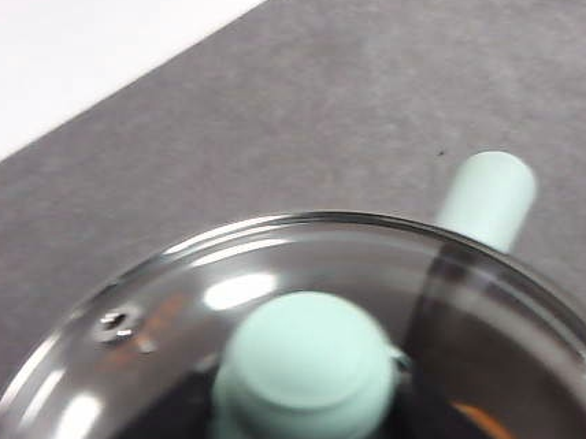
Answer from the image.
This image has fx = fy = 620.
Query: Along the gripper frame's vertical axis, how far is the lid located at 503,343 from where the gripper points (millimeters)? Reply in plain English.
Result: For the arm to point straight at the lid located at 503,343, its up/down shift in gripper coordinates is 23 millimeters down.
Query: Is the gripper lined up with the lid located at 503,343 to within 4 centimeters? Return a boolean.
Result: false
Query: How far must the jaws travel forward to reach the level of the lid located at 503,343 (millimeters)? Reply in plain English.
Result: Projected onto the approach axis, the distance from the fingertips to the lid located at 503,343 comes to 53 millimeters.
